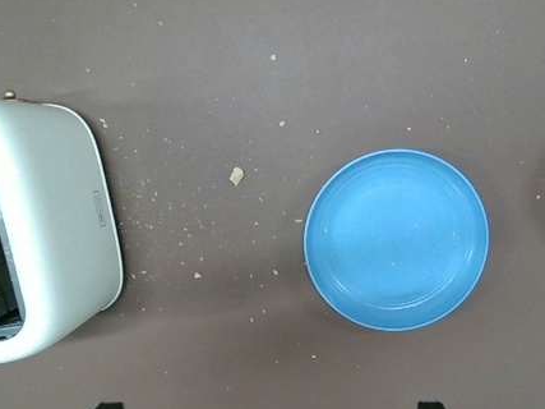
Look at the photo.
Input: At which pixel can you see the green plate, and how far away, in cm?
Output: This image doesn't seem to have a green plate in it.
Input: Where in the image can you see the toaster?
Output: [32, 221]
